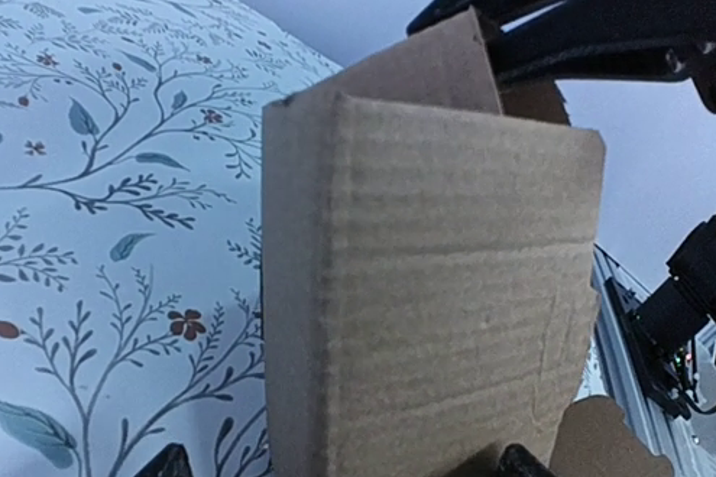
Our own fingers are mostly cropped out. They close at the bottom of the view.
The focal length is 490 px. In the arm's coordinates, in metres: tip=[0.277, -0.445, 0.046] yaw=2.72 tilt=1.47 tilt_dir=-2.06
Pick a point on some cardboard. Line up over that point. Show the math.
Cardboard: at (431, 301)
Where the gripper would land: (345, 475)
Gap right in the picture ~ -0.011 m, ignoring height (the point only appears right of the landing spot because of the viewpoint)
Gap up in the picture ~ 0.007 m
Picture right, in the arm's axes = (cos(yaw), sin(yaw)) = (cos(2.72), sin(2.72)) = (-0.912, 0.409)
Picture up, in the arm's axes = (-sin(yaw), cos(yaw)) = (-0.409, -0.912)
Move = gap right * picture right + gap up * picture up = -0.011 * (-0.912, 0.409) + 0.007 * (-0.409, -0.912) = (0.007, -0.011) m
New position = tip + move = (0.277, -0.445) + (0.007, -0.011) = (0.284, -0.456) m
Distance to move = sqrt(0.007**2 + (-0.011)**2) = 0.013 m
Lined up before the move (within 0.02 m)? 0.013 < 0.02, so yes
